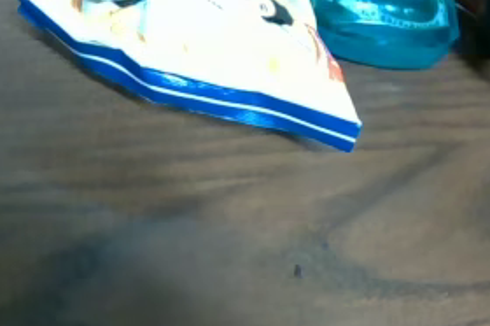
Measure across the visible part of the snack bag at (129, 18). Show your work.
Physical size ~ 11.7 cm
Opposite edges: (27, 18), (314, 18)
Size in pixels = 314 - 27 = 287 px
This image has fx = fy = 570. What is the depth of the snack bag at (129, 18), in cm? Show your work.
Depth = focal length * physical size / size in pixels = 570 * 11.7 / 287 = 23.2 cm
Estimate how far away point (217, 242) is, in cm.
23.2
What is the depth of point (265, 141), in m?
0.26
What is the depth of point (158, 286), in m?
0.22
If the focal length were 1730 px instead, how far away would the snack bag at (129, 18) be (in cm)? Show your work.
Depth = focal length * physical size / size in pixels = 1730 * 11.7 / 287 = 70.5 cm
